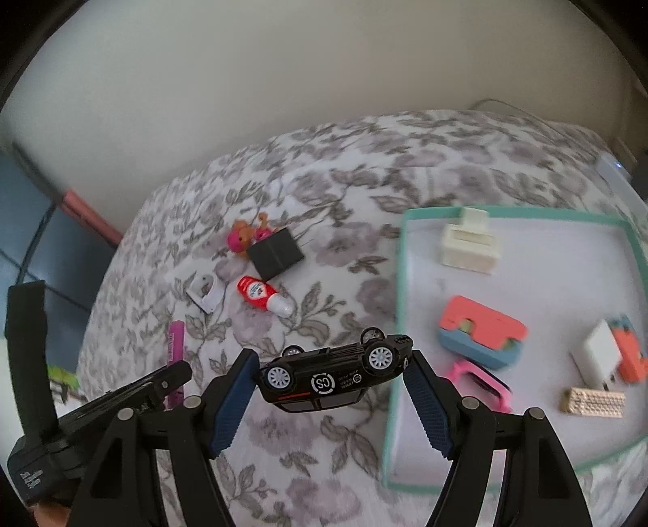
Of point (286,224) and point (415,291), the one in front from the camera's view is point (415,291).
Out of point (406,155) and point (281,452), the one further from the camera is point (406,155).
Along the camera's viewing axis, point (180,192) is 53.0 cm out.
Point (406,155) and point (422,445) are 32.7 cm apart.
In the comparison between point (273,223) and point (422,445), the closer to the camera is point (422,445).
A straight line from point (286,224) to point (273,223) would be 2.4 cm long.
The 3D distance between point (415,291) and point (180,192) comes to 61.2 cm.
